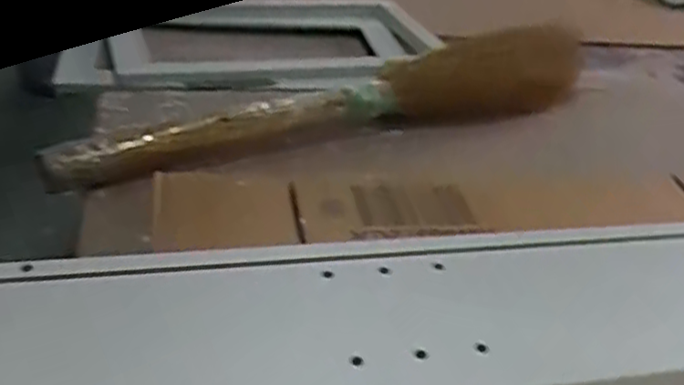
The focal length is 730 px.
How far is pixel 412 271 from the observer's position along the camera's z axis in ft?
1.343

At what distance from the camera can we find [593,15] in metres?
1.127

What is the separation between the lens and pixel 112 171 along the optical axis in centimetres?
59.3

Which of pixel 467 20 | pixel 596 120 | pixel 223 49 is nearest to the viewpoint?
pixel 223 49

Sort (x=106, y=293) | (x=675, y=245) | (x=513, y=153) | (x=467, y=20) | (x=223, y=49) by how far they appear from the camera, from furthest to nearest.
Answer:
(x=467, y=20)
(x=513, y=153)
(x=223, y=49)
(x=675, y=245)
(x=106, y=293)

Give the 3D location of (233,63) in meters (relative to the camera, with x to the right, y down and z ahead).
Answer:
(-0.104, -0.124, 0.703)

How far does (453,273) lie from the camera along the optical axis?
0.415 m

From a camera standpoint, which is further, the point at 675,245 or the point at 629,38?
the point at 629,38

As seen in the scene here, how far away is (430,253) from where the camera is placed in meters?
0.412

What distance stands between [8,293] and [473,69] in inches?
22.76

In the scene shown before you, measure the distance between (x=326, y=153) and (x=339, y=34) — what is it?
328mm

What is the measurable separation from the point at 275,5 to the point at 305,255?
1.324 ft

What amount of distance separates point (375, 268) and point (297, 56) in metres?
0.531

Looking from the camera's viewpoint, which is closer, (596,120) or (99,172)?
(99,172)

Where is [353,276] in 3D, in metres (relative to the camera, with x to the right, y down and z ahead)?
(0.006, 0.046, 0.402)

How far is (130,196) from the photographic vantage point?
0.599 m

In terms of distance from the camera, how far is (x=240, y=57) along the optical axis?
0.718m

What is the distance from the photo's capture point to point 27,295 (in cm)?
37.2

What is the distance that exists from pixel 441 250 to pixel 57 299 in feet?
0.690

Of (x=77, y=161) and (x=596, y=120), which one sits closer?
(x=77, y=161)

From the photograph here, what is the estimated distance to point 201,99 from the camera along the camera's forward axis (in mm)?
686

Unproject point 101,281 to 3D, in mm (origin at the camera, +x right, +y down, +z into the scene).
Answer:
(-124, 46, 376)

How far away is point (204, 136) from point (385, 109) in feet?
0.728
